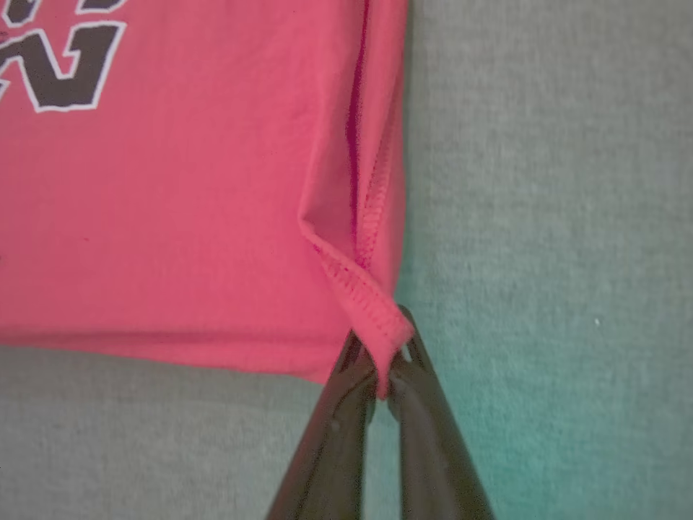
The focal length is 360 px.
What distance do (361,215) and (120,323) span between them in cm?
10.0

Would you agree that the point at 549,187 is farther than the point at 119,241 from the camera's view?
No

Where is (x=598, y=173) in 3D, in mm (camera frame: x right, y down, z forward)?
(85, -29, 114)

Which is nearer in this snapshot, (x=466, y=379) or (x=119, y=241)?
(x=466, y=379)

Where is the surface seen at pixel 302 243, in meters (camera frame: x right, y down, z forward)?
(-0.015, -0.006, 0.126)

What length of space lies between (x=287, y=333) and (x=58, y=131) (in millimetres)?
129

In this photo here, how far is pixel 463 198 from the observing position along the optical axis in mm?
122

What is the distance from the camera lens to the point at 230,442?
131 mm

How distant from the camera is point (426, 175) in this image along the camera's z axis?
0.412 ft

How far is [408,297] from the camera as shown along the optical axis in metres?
0.121

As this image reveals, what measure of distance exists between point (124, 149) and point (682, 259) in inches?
8.08

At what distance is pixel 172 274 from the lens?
137mm

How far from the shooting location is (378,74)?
0.125 metres

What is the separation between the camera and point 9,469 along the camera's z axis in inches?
6.14

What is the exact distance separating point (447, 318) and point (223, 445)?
0.314ft

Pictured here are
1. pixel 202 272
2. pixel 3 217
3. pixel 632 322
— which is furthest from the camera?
pixel 3 217

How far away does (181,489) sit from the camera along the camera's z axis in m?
0.135

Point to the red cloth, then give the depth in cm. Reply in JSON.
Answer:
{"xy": [133, 202], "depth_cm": 14.5}
